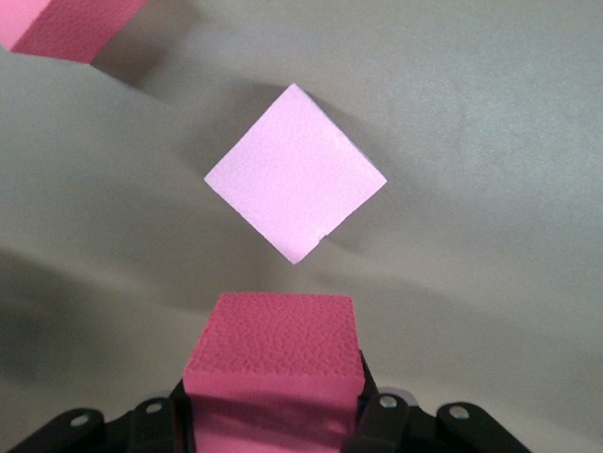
**Question:** For this image, determine the depth of the red block @ (269, 357). Measure in inches. Number only.
**Answer:** 5.1

**Question:** Quick sanity check: the surface at (150, 133) more than 5 inches out from the camera?
**Answer:** yes

**Question:** How much farther away does the surface at (30, 268) sit than the surface at (67, 31) (inches)? Number only.
**Answer:** 3.3

**Question:** Where along the depth axis is the surface at (562, 226), counting from the camera (inches)? Number only.
**Answer:** 9.0

**Question:** From this vantage point, how far off is the surface at (269, 368) (inches)? Number only.
**Answer:** 4.8

